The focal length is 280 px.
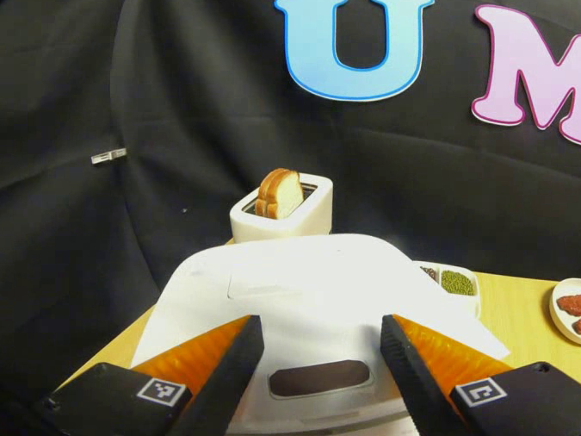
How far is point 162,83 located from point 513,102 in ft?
2.720

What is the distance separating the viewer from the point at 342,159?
0.552 m

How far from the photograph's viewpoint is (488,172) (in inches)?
17.01

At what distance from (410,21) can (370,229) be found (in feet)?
1.692

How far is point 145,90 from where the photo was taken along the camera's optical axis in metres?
0.613

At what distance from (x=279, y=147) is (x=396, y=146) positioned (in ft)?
0.831

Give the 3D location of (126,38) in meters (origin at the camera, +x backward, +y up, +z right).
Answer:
(-0.523, 0.574, -0.499)

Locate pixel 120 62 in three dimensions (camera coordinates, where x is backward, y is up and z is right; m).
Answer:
(-0.557, 0.493, -0.512)

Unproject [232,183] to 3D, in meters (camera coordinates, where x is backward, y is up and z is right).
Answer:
(-0.703, 0.102, -0.152)

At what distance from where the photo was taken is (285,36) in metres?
0.453

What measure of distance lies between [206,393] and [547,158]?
64.5 cm

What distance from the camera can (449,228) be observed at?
0.525 meters

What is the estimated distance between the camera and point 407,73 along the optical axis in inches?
16.12

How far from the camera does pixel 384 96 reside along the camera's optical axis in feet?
1.480

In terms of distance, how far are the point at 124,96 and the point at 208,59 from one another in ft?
0.979

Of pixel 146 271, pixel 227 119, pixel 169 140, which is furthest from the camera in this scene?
pixel 146 271

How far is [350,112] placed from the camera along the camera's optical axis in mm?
494

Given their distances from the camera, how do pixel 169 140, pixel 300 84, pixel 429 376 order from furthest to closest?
pixel 169 140
pixel 300 84
pixel 429 376

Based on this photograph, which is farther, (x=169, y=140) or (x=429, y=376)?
(x=169, y=140)

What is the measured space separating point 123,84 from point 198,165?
0.375m

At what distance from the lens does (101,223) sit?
685mm

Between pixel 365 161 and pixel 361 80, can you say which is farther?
pixel 365 161

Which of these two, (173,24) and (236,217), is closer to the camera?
(236,217)
